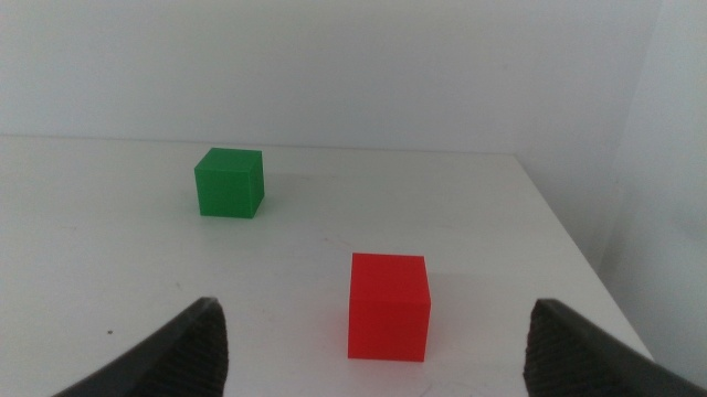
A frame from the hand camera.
Is the green cube seen at column 230, row 183 more than 0.031 m in width? Answer in JSON. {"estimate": true}
How wide does the red cube seen at column 388, row 306 measure? (in m) Answer in JSON. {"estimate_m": 0.049}
Is the red cube seen at column 388, row 306 or is the green cube seen at column 230, row 183 the farther one from the camera? Answer in JSON. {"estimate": "green cube"}
